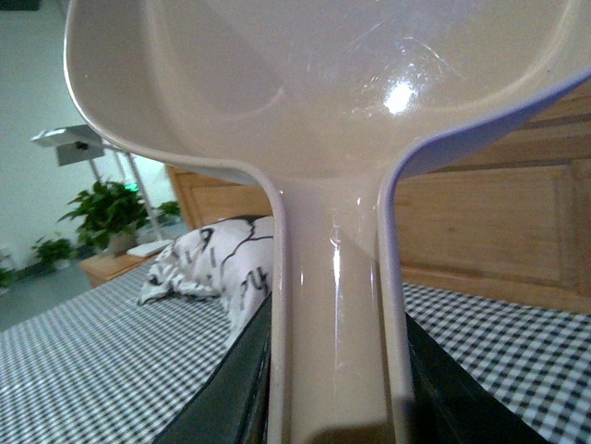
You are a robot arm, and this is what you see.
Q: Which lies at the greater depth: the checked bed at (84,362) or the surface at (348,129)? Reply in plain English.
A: The checked bed at (84,362) is farther.
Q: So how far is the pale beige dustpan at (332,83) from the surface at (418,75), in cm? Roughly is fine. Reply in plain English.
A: I'd say 4 cm.
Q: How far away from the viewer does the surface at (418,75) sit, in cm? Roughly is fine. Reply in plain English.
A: Around 16 cm.
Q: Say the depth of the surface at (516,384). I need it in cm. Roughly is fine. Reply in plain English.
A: Its depth is about 48 cm.
